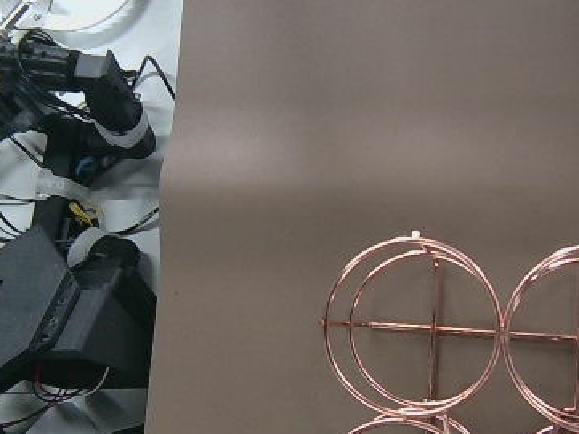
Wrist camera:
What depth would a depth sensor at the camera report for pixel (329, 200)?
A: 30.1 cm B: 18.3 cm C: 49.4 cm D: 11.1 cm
C
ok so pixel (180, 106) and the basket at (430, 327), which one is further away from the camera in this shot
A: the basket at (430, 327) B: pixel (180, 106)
B
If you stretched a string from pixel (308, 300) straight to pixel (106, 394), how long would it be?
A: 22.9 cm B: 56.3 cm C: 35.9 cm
A
